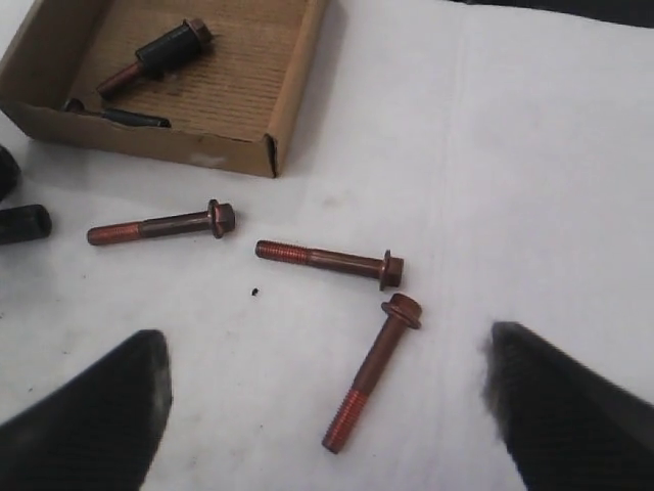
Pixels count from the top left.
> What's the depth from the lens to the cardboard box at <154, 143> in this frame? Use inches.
It's about 10.4 inches away.
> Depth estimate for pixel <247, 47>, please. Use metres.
Roughly 0.314 metres from the viewpoint.
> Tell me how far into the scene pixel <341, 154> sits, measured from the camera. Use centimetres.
28.2 centimetres.
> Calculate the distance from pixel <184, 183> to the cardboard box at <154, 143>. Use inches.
The distance is about 1.0 inches.
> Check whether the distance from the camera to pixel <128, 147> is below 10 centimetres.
No.
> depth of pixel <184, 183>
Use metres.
Roughly 0.276 metres.
